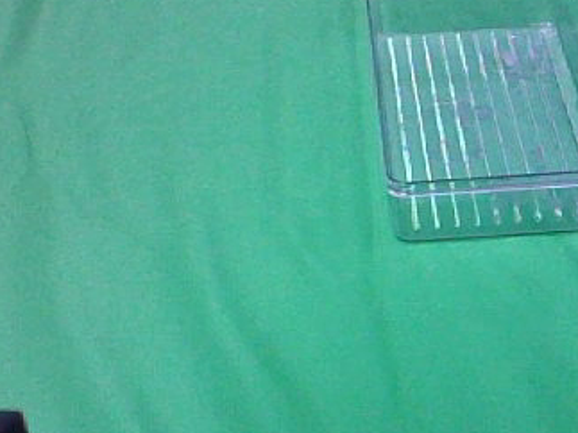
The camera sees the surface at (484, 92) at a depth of 53.0 centimetres.
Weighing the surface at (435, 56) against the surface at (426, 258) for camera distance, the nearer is the surface at (426, 258).
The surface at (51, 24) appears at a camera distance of 60.1 centimetres.
